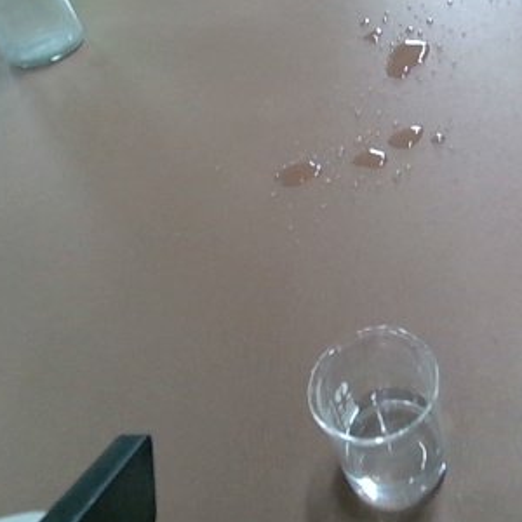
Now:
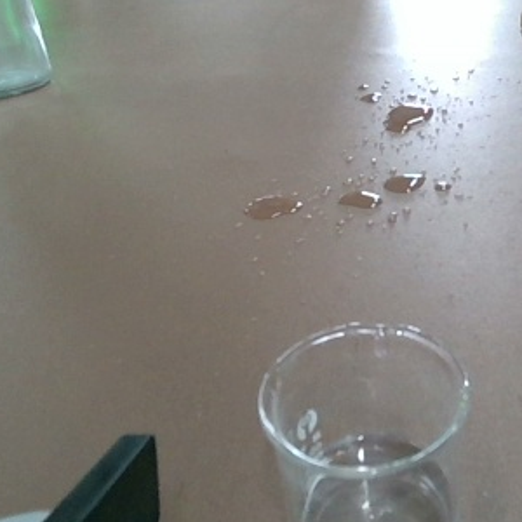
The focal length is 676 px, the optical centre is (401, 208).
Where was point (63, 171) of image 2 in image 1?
[120, 148]
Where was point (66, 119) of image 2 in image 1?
[108, 86]
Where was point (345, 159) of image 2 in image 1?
[354, 113]
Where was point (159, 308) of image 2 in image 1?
[223, 281]
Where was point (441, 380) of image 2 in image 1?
[437, 329]
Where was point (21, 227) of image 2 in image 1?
[101, 210]
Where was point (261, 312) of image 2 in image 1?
[301, 278]
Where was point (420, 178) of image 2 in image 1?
[418, 130]
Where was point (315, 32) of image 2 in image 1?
out of view
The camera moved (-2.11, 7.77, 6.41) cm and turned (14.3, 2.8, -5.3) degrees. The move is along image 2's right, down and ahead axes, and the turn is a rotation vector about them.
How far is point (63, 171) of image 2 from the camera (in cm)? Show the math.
Same point in image 1: (120, 148)
Lens distortion: small
With the camera's turn undone = (120, 148) rotated by (-14.3, -2.8, 5.3) degrees = (78, 290)
Parallax in y = 290 - 171 = 119 px
Pixels from centre = 290 - 208 = 82 px
Depth = (focal length × move down - pixels from centre × move ahead) / parallax = (676 × 7.77 - 82 × 6.41) / 119 = (5252.52 - 525.62) / 119 = 4726.9 / 119 = 39.7 cm
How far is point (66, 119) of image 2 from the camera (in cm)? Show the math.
Same point in image 1: (108, 86)
Lens distortion: small
With the camera's turn undone = (108, 86) rotated by (-14.3, -2.8, 5.3) degrees = (79, 227)
Parallax in y = 227 - 119 = 108 px
Pixels from centre = 227 - 208 = 19 px
Depth = (focal length × move down - pixels from centre × move ahead) / parallax = (676 × 7.77 - 19 × 6.41) / 108 = (5252.52 - 121.79) / 108 = 5130.73 / 108 = 47.5 cm
